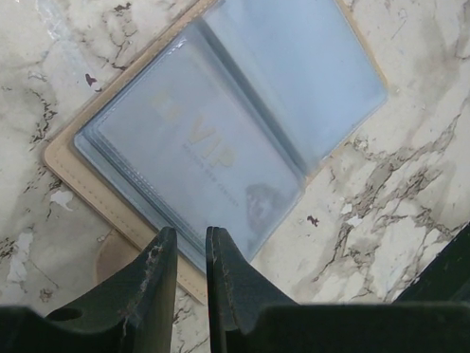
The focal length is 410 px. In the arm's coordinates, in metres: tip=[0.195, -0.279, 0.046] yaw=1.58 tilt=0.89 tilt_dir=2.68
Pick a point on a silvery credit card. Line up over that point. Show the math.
Silvery credit card: at (178, 143)
Spot straight below the gripper: (167, 224)
Error right in the image: about 0.004 m
Error up in the image: about 0.033 m
Image right, in the arm's axes = (cos(yaw), sin(yaw)) = (cos(1.58), sin(1.58)) = (-0.009, 1.000)
Image up, in the arm's axes = (-sin(yaw), cos(yaw)) = (-1.000, -0.009)
Move = error right * image right + error up * image up = 0.004 * (-0.009, 1.000) + 0.033 * (-1.000, -0.009) = (-0.033, 0.004) m
Target = tip + move = (0.195, -0.279) + (-0.033, 0.004) = (0.162, -0.275) m
Length of the move = sqrt((-0.033)^2 + 0.004^2) = 0.033 m
Lined up before moving (within 0.02 m)? 0.033 >= 0.02, so no
